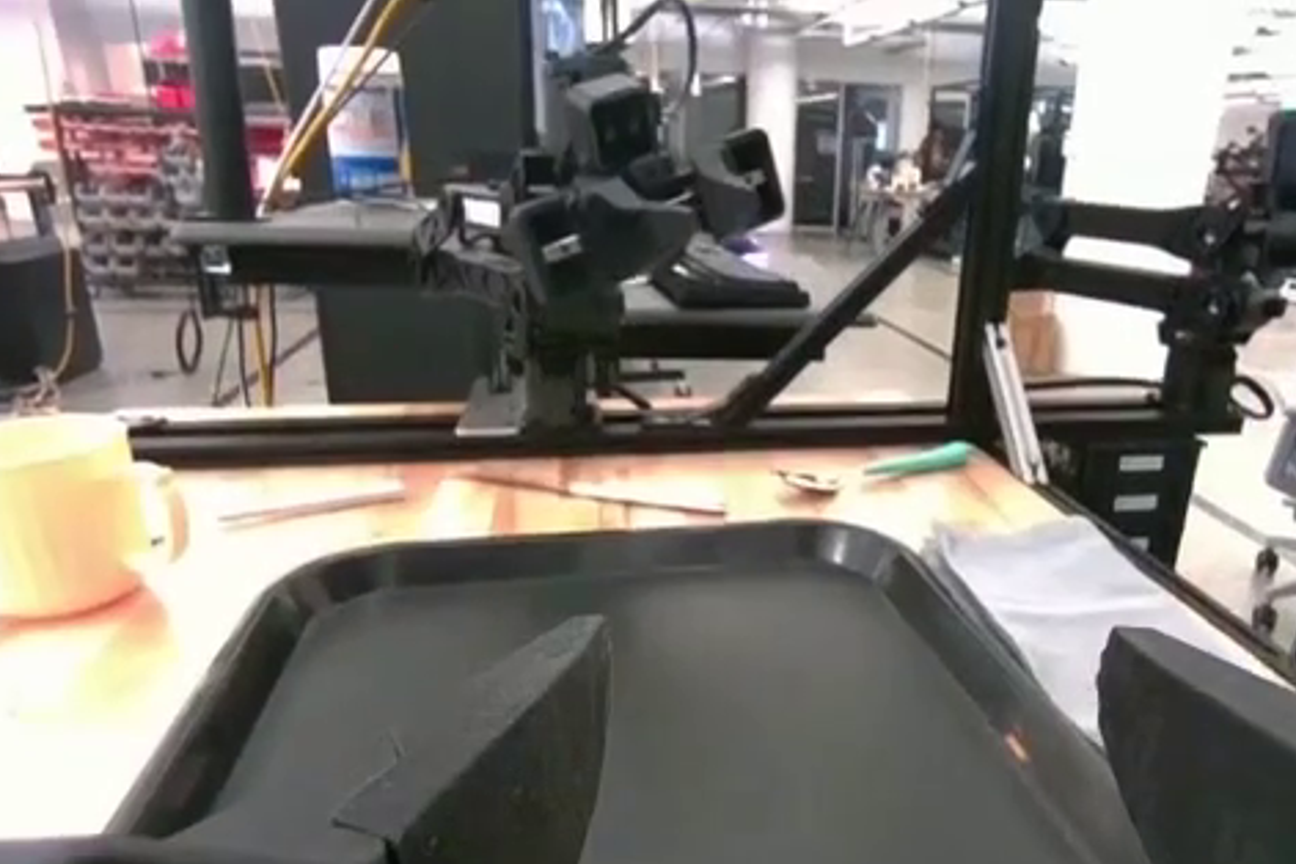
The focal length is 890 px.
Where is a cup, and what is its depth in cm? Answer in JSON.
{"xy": [37, 482], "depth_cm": 43.2}
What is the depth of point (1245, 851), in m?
0.077
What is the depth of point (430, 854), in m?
0.062
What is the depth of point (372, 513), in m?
0.618
